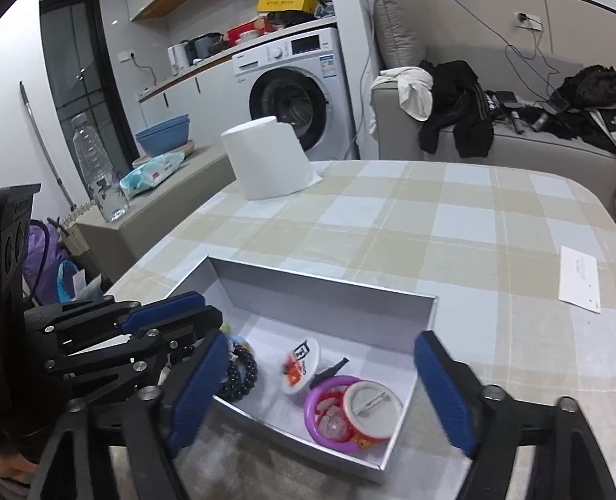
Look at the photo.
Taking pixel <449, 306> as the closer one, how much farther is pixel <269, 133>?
approximately 8.2 in
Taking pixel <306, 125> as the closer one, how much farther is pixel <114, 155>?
approximately 19.4 in
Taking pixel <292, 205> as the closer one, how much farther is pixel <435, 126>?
approximately 19.6 in
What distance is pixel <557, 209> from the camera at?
approximately 10.7 in
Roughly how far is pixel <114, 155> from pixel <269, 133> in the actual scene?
approximately 83.9 in
